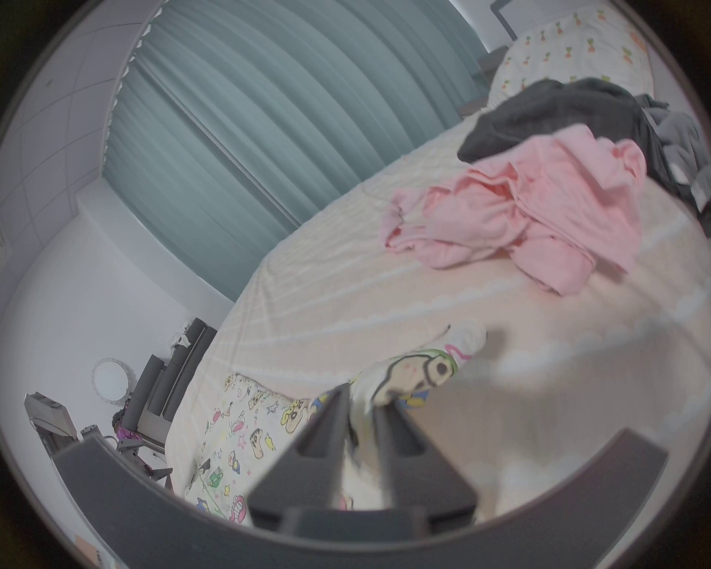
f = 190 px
Of the point at (313,274) and the point at (192,239), the more distant from the viewpoint is the point at (192,239).
Along the viewing axis, the point at (213,242) lies beyond the point at (496,274) by 1.39 m.
Along the camera's viewing axis, the point at (407,330) is 0.20 m out.
From the lens, the point at (299,199) is about 1.28 m away.
